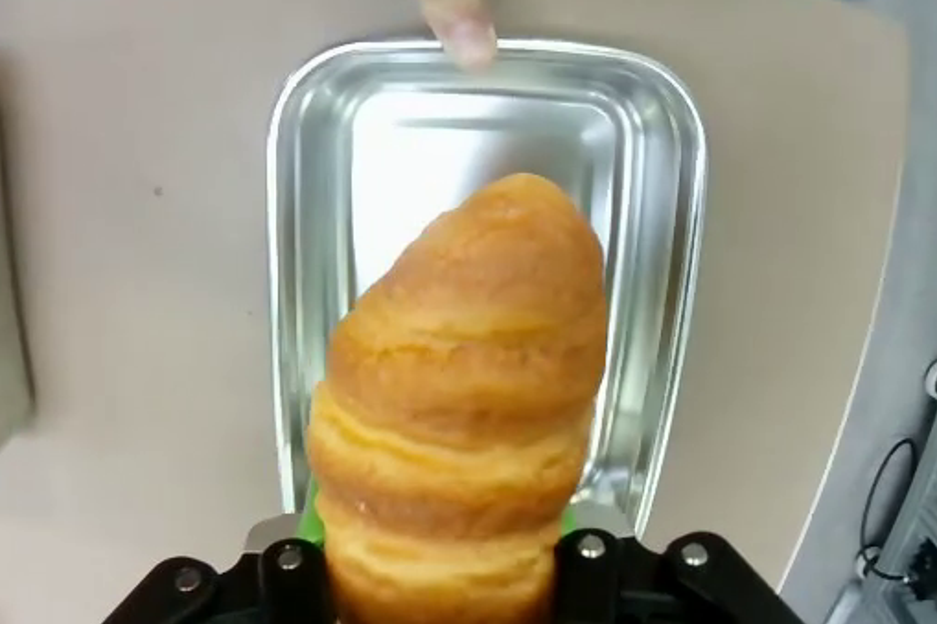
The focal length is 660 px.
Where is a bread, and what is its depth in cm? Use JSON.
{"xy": [450, 416], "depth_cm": 9.4}
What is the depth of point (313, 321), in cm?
23.3
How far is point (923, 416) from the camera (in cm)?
112.8
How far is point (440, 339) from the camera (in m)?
0.096
